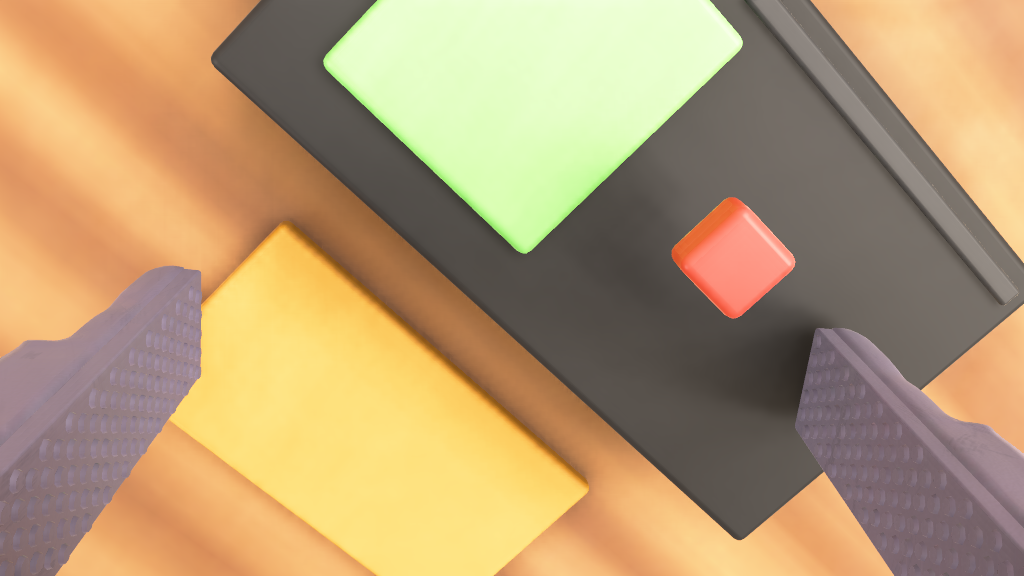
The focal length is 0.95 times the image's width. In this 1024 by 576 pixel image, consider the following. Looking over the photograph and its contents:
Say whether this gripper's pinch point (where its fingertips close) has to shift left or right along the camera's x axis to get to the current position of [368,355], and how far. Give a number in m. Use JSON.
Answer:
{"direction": "left", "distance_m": 0.035}

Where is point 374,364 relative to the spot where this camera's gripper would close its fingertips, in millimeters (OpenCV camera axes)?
(-34, 6, 39)

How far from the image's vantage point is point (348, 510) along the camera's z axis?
0.261 metres

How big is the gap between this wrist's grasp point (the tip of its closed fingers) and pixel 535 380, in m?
0.053

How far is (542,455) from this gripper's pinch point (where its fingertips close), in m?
0.062

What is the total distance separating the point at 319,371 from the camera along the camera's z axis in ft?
0.806

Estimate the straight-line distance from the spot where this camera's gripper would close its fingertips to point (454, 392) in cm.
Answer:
4.8

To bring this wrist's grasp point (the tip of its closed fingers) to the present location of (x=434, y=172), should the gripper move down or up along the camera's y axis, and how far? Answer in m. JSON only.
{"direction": "up", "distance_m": 0.036}

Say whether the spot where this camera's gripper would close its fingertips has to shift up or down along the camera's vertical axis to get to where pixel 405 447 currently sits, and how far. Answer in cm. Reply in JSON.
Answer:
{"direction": "down", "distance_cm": 2.8}

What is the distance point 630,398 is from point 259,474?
0.103 meters

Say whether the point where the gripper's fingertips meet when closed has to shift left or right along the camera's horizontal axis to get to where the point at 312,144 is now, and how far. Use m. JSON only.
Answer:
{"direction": "left", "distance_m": 0.038}

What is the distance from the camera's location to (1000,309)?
0.215m

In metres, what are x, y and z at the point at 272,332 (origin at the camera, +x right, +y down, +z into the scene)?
(-0.059, 0.011, 0.241)

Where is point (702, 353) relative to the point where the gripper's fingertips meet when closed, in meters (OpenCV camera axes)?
(0.042, 0.001, 0.004)

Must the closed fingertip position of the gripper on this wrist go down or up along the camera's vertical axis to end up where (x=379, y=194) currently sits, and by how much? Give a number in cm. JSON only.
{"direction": "up", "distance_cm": 3.2}

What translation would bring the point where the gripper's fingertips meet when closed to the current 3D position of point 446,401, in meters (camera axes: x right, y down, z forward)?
(-0.016, 0.016, 0.044)

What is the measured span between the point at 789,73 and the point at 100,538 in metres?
0.211

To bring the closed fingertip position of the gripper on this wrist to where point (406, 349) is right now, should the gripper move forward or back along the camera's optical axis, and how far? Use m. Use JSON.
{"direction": "forward", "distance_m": 0.038}

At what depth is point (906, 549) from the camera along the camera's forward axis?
157mm

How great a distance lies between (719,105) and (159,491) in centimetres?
17.6
